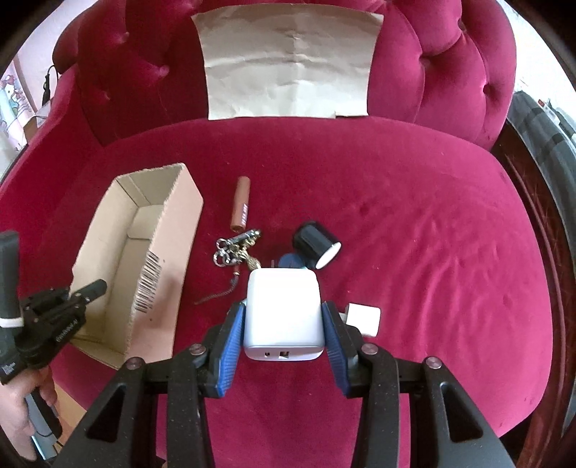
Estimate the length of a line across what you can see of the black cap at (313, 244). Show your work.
True size ≈ 3.5 cm
Edges: (301, 256), (328, 231)
Size in the image = √((328 - 301)² + (256 - 231)²) = 37 px
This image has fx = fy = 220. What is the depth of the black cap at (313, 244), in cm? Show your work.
Distance = focal length × true size / size in the image = 220 × 3.5 / 37 = 20.8 cm
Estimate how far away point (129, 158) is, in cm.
34.2
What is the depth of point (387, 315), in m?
0.20
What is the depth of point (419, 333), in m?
0.19
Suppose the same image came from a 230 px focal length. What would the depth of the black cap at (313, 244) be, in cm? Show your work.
Distance = focal length × true size / size in the image = 230 × 3.5 / 37 = 21.8 cm
